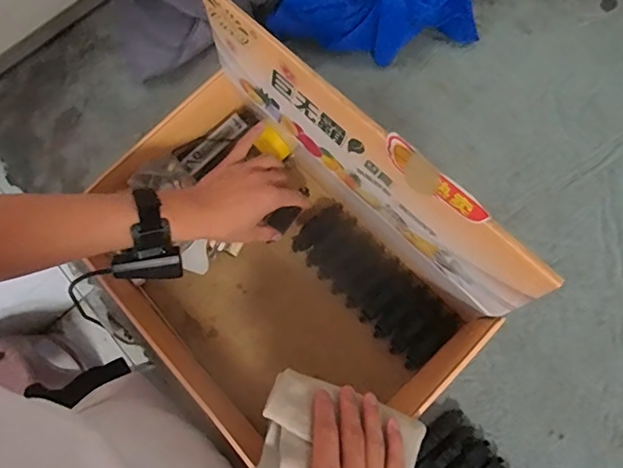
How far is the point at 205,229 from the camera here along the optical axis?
1.662 feet

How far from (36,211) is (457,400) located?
0.49 metres

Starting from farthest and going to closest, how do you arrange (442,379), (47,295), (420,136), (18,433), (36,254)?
(47,295) → (420,136) → (442,379) → (36,254) → (18,433)

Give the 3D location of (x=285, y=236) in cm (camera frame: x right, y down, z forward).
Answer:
(-3.4, 0.3, 63.4)

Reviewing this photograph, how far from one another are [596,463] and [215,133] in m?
0.59

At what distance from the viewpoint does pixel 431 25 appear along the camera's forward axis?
2.346ft

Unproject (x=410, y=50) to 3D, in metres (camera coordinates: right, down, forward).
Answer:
(0.146, -0.272, 0.723)

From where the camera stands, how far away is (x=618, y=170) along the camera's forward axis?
664 millimetres

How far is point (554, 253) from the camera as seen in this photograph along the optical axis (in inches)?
24.56

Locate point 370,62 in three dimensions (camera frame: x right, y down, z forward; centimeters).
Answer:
(8.7, -25.3, 72.0)

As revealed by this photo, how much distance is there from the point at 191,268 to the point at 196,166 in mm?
132

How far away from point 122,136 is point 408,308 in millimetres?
475

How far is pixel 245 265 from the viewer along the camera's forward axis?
0.63 metres

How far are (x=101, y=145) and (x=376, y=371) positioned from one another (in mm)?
496

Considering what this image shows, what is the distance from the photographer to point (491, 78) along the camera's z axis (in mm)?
701

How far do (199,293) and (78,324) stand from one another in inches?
47.71

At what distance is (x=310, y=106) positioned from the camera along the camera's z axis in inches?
18.14

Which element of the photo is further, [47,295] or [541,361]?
[47,295]

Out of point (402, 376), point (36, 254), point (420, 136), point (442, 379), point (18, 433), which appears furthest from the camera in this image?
point (420, 136)

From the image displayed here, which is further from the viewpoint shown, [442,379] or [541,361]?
[541,361]

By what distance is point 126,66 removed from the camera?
73.8 centimetres

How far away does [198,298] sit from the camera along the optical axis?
2.044ft

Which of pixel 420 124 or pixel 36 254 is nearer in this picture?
pixel 36 254
